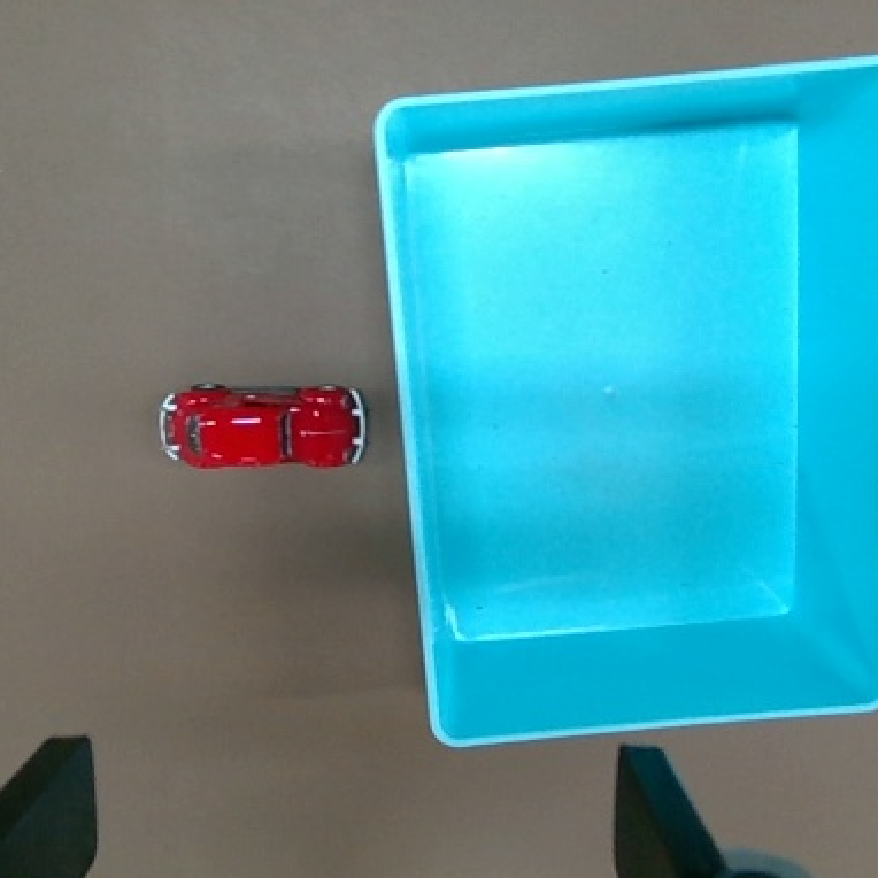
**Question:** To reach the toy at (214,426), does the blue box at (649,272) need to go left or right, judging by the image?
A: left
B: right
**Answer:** A: left

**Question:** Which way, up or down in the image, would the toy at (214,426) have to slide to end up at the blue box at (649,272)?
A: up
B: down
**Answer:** A: up

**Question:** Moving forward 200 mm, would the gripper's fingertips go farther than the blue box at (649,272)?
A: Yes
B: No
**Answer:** B: No

